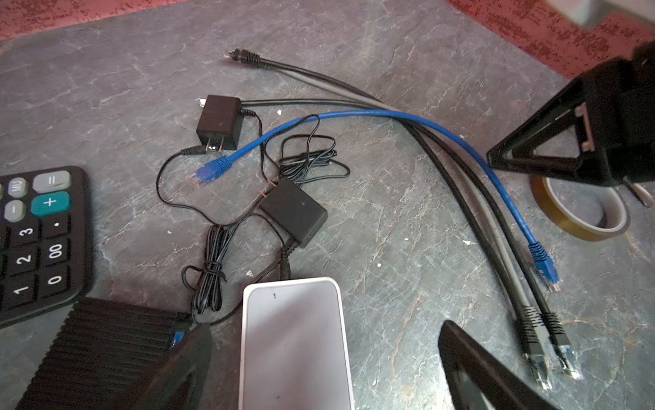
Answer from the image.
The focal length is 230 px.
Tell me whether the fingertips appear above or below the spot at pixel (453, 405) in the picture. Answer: The fingertips appear above the spot at pixel (453, 405) in the picture.
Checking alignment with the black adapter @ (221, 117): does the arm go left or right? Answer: It's left for the black adapter @ (221, 117).
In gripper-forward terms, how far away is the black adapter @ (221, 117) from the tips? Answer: Something like 187 mm.
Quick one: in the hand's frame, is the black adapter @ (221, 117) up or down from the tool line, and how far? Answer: Move the gripper 55 mm up.
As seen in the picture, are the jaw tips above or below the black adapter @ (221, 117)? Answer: The jaw tips appear below the black adapter @ (221, 117) in the picture.
